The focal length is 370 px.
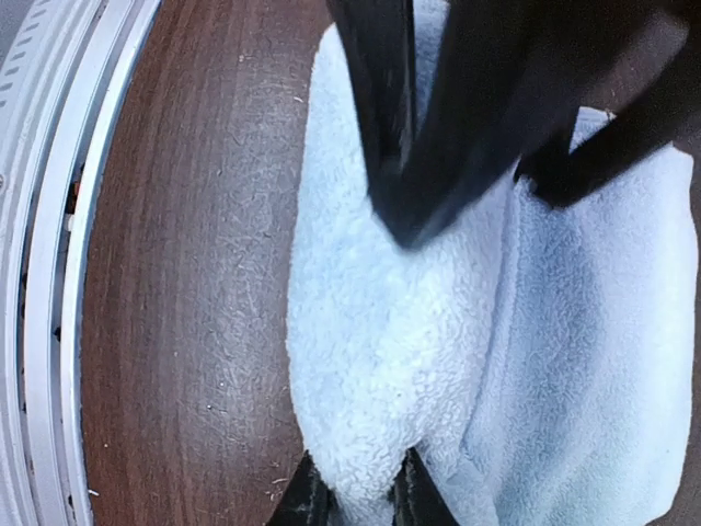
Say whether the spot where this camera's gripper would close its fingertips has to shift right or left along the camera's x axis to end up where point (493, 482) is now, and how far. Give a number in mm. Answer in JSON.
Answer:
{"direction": "right", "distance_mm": 44}

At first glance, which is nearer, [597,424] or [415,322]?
[415,322]

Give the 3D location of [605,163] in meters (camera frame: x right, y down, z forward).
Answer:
(0.055, -0.022, 0.068)

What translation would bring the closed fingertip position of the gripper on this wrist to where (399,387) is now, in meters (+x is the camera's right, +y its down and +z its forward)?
(0.006, -0.031, -0.026)

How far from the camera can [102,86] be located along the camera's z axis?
13.3 cm

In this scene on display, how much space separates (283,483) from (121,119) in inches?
6.33

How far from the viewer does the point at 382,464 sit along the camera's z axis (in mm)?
66

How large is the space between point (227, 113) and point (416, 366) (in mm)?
113

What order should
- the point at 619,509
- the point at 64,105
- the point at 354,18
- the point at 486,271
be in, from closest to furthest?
the point at 354,18 → the point at 486,271 → the point at 619,509 → the point at 64,105

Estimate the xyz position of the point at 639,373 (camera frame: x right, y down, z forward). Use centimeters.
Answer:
(10.5, 4.2, 10.6)

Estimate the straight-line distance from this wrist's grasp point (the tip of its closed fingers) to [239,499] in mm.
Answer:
63

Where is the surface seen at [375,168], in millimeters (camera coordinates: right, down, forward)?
(3, -16, 64)

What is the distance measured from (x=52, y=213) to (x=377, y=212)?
0.511 feet

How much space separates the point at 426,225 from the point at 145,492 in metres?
0.16

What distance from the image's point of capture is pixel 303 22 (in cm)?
12.8

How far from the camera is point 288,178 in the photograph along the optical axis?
0.12 m

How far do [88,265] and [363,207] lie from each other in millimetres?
126

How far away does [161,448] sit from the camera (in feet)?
0.39

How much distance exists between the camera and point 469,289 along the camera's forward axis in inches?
2.74

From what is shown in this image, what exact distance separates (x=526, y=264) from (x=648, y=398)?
0.08m

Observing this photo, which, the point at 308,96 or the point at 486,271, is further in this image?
the point at 308,96

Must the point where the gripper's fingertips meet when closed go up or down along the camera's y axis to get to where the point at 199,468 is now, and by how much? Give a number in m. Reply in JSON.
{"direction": "down", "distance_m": 0.025}

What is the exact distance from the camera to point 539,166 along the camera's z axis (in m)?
0.09

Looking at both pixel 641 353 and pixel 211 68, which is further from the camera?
pixel 211 68

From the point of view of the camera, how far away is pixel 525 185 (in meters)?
0.11

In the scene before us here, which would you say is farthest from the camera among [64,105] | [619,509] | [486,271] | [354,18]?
[64,105]

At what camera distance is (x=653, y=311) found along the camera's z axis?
0.352 ft
